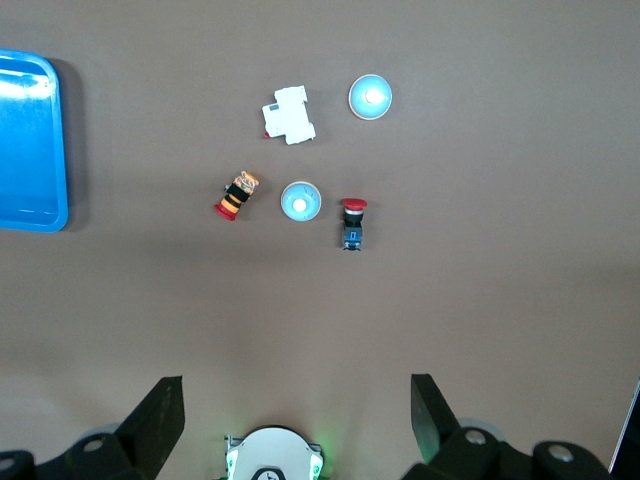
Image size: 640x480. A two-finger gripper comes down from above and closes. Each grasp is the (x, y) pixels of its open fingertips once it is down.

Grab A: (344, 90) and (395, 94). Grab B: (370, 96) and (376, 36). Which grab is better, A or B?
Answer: A

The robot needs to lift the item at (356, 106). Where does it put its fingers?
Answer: [[354, 73], [384, 121]]

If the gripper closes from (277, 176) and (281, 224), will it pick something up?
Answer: No

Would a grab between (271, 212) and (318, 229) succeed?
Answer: No

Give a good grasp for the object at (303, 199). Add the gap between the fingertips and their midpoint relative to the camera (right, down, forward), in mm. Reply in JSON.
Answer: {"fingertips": [[276, 192], [325, 207]], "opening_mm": 81, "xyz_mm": [-33, -66, 616]}

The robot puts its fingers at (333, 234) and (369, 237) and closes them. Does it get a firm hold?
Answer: Yes

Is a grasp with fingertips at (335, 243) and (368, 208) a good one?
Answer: No

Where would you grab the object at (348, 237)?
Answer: [[336, 222], [366, 223]]

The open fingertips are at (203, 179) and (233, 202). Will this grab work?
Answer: No

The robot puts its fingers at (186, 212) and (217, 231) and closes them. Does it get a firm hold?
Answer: No

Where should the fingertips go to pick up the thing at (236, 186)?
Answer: [[222, 182], [253, 203]]

